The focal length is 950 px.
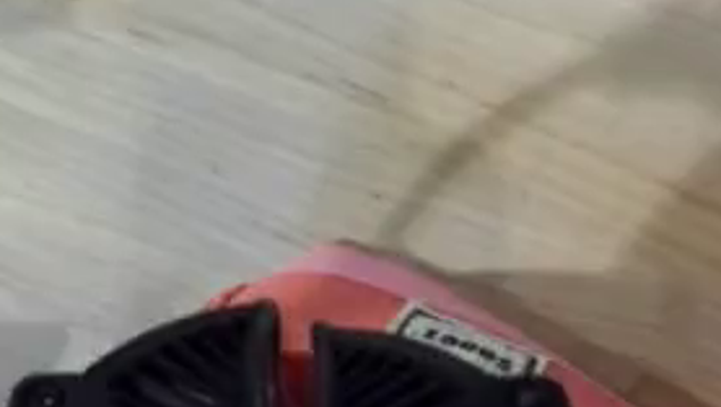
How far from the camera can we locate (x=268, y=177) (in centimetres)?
28.3

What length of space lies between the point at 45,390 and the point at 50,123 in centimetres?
17.7

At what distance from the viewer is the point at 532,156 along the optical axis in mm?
261

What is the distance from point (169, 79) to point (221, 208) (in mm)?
43

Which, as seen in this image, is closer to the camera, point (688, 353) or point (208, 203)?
point (688, 353)

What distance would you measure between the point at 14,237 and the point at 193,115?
0.078m

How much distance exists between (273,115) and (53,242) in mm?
88

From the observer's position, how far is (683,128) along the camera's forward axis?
25.0 cm

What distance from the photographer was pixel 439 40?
0.267m

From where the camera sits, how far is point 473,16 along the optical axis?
0.866ft

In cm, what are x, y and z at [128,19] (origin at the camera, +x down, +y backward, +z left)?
(-5.7, -29.4, 7.3)

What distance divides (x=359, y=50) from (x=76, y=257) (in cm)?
11.5

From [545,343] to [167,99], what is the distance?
0.134 metres

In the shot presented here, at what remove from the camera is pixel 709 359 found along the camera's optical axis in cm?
25.0

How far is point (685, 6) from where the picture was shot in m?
0.249

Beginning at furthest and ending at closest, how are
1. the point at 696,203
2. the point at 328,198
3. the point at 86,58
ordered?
the point at 86,58
the point at 328,198
the point at 696,203

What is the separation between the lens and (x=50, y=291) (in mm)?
307

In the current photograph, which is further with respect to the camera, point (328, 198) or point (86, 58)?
point (86, 58)

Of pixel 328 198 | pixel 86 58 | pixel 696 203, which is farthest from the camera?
pixel 86 58

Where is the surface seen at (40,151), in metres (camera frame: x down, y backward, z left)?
(-0.017, -0.306, 0.105)

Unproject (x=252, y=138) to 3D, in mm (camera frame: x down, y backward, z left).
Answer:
(-19, -284, 32)

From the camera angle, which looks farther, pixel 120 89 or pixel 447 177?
pixel 120 89

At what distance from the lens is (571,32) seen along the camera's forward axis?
25.7cm
